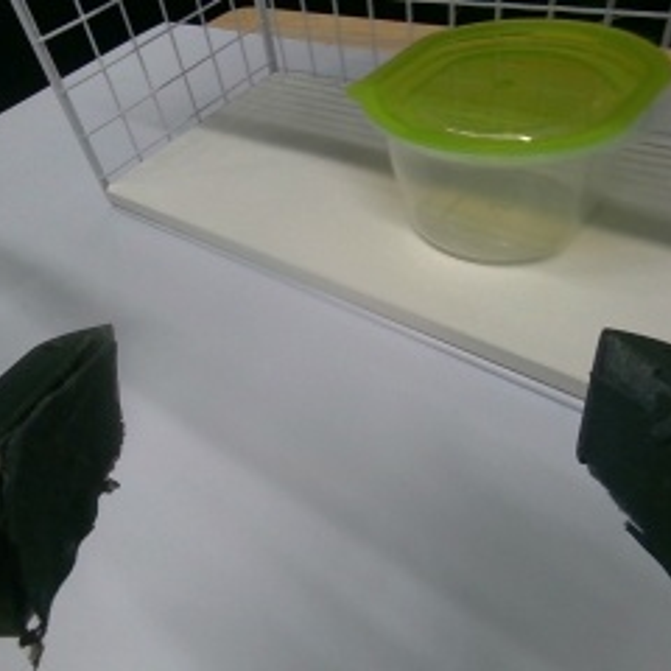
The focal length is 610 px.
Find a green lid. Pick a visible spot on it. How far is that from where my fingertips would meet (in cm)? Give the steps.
Where the fingertips would meet: at (337, 370), depth ≈ 11.2 cm
Green lid: at (507, 90), depth ≈ 22.9 cm
Forward = object depth - fingertip depth = 22.9 - 11.2 = 11.7 cm
Right of the fingertips ≈ 7.4 cm
Down from the fingertips ≈ -9.9 cm
Distance = sqrt(forward^2 + right^2 + down^2) = sqrt(11.7^2 + 7.4^2 + (-9.9)^2) = 17.0 cm
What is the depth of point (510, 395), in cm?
22.0
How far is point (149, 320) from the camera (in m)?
0.284
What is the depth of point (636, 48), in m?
0.219
